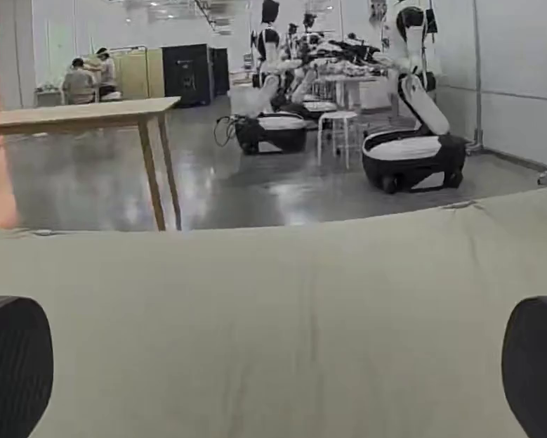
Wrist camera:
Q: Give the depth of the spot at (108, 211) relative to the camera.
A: approximately 2.731 metres
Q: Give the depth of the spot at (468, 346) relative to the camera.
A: approximately 0.603 metres
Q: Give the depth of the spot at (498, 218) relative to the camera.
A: approximately 1.038 metres
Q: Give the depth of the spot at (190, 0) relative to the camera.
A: approximately 7.008 metres
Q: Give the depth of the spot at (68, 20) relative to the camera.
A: approximately 6.335 metres
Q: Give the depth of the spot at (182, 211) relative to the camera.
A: approximately 2.655 metres
